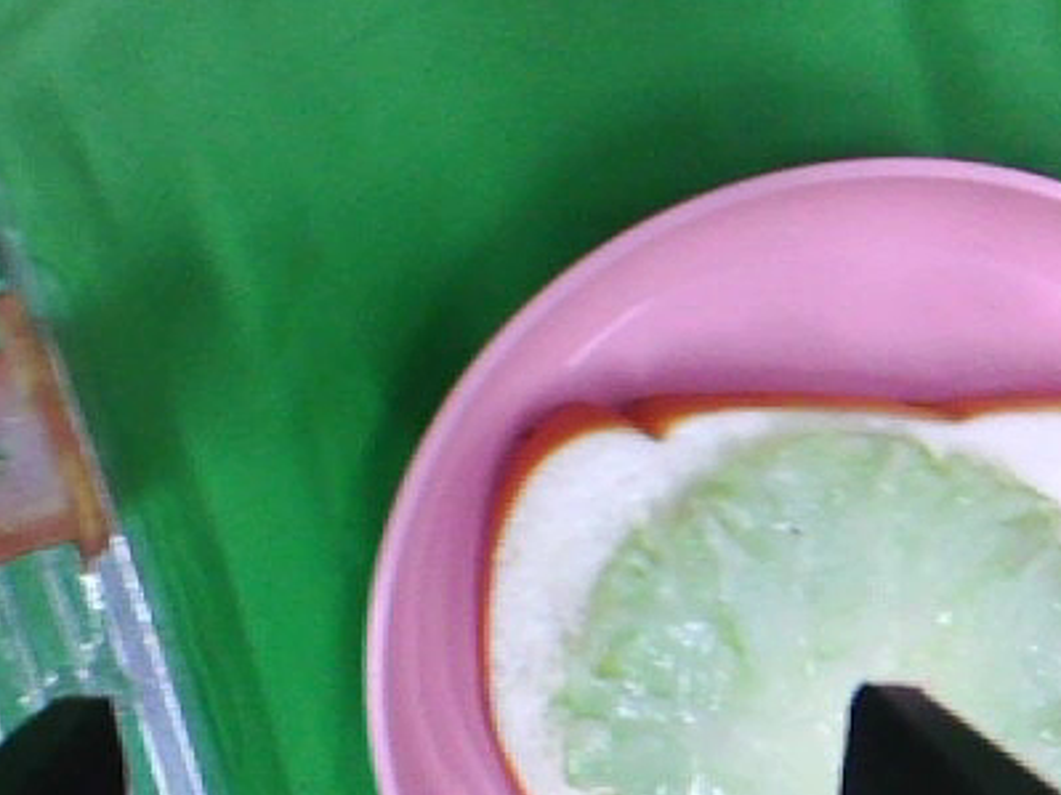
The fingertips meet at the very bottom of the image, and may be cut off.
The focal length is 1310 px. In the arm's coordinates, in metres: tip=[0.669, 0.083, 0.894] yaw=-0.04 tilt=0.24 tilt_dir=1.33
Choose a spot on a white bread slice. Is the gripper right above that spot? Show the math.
White bread slice: at (594, 471)
Where the gripper would land: (430, 516)
Offset right in the image ≈ 0.033 m
Offset up in the image ≈ 0.007 m
Image right, in the arm's axes = (cos(yaw), sin(yaw)) = (cos(-0.04), sin(-0.04)) = (0.999, -0.040)
Image up, in the arm's axes = (-sin(yaw), cos(yaw)) = (0.040, 0.999)
Move = offset right × image right + offset up × image up = 0.033 × (0.999, -0.040) + 0.007 × (0.040, 0.999) = (0.033, 0.006) m
Target = tip + move = (0.669, 0.083) + (0.033, 0.006) = (0.702, 0.089) m
Length of the move = √(0.033² + 0.006²) = 0.034 m
Lined up (within 0.02 m)? 0.034 ≥ 0.02, so no
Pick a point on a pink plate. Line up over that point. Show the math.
Pink plate: at (860, 277)
Where the gripper would land: (430, 516)
Offset right in the image ≈ 0.088 m
Offset up in the image ≈ 0.047 m
Image right, in the arm's axes = (cos(yaw), sin(yaw)) = (cos(-0.04), sin(-0.04)) = (0.999, -0.040)
Image up, in the arm's axes = (-sin(yaw), cos(yaw)) = (0.040, 0.999)
Move = offset right × image right + offset up × image up = 0.088 × (0.999, -0.040) + 0.047 × (0.040, 0.999) = (0.090, 0.043) m
Target = tip + move = (0.669, 0.083) + (0.090, 0.043) = (0.759, 0.126) m
Length of the move = √(0.090² + 0.043²) = 0.100 m
Lined up before moving (within 0.02 m)? 0.100 ≥ 0.02, so no
